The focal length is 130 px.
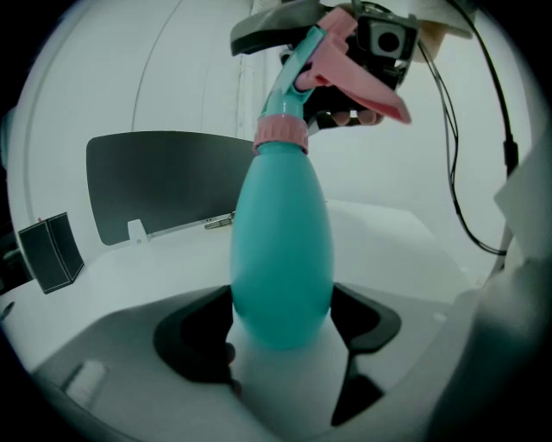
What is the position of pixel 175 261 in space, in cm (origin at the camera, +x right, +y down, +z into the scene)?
(-17.0, 6.7, 18.0)

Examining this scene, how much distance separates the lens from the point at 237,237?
0.062 meters

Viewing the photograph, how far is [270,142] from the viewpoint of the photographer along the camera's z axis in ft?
0.199

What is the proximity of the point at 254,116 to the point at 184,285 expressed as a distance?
870 millimetres

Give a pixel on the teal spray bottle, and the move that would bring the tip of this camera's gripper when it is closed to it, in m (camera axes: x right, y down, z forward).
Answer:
(280, 251), offset (-0.007, -0.040, -0.056)

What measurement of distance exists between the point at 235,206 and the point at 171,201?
19.1 centimetres

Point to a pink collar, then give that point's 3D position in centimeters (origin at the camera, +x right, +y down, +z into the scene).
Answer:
(280,134), at (0.2, -4.3, 5.8)

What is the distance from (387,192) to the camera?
0.543 m

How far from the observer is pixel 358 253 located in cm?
19.9

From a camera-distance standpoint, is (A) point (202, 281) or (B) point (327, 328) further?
(A) point (202, 281)

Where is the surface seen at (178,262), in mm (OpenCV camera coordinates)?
(-160, 68, 177)

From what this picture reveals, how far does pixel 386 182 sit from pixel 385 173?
0.044m

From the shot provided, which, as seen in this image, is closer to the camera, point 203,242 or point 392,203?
point 203,242

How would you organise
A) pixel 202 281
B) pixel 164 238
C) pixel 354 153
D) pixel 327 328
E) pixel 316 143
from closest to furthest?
pixel 327 328, pixel 202 281, pixel 164 238, pixel 354 153, pixel 316 143

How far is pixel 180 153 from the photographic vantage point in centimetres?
24.9

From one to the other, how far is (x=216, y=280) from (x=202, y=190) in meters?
0.266

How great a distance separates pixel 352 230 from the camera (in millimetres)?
296

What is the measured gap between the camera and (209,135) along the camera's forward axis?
0.938ft

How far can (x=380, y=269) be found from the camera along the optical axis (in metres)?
0.152
